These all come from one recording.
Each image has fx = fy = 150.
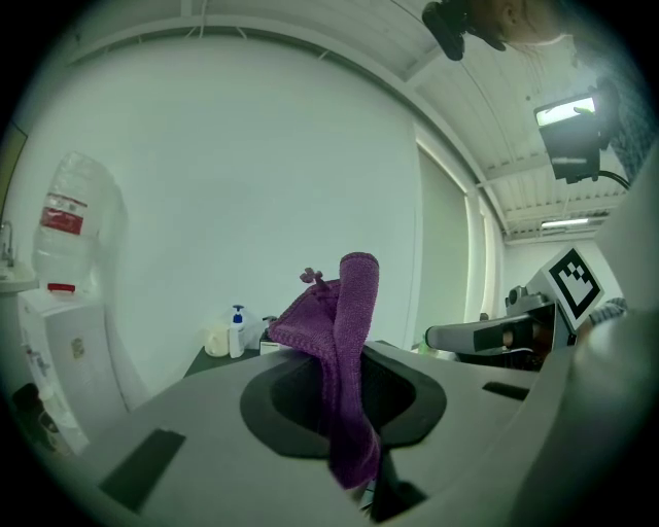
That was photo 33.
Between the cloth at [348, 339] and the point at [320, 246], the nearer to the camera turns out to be the cloth at [348, 339].
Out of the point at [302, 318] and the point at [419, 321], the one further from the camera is the point at [419, 321].
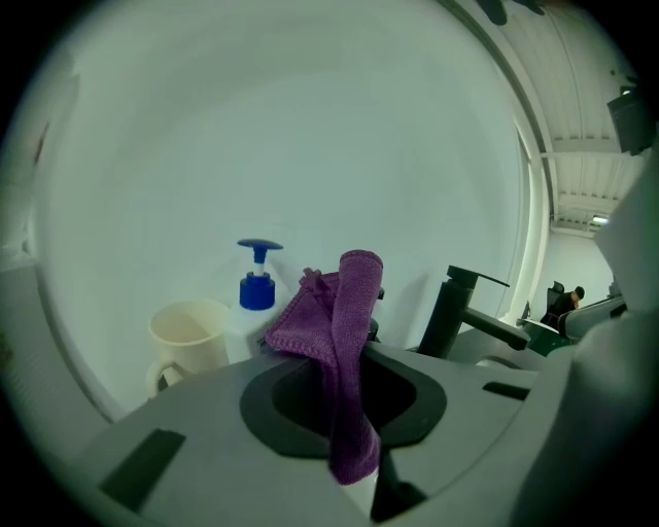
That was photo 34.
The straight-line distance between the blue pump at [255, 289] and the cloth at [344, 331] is 3 inches.
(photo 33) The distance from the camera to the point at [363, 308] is 4 inches.
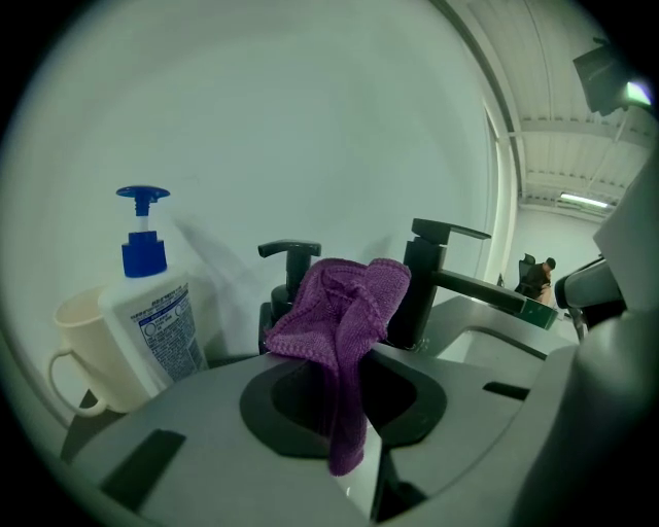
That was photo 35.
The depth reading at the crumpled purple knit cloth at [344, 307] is 4 inches.
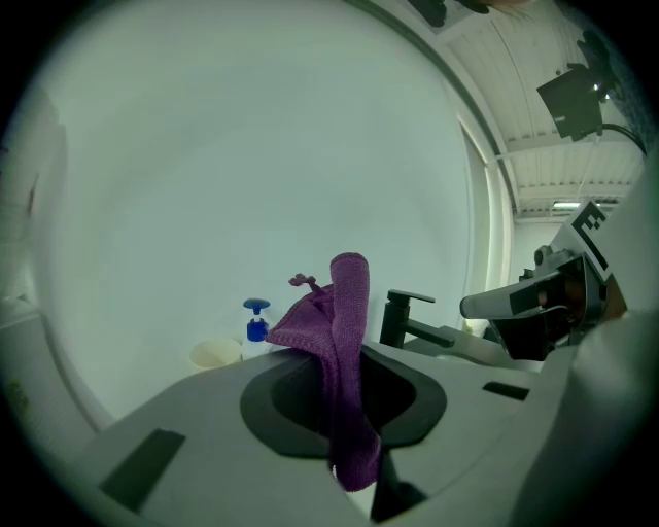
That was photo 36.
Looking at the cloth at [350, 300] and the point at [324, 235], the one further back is the point at [324, 235].
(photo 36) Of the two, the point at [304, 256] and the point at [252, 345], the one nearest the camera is the point at [252, 345].
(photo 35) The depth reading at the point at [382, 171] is 8 inches.
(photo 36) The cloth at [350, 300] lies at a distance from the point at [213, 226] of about 10 inches.
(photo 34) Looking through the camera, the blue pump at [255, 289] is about 5 inches away.
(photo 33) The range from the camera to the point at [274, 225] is 23 inches.
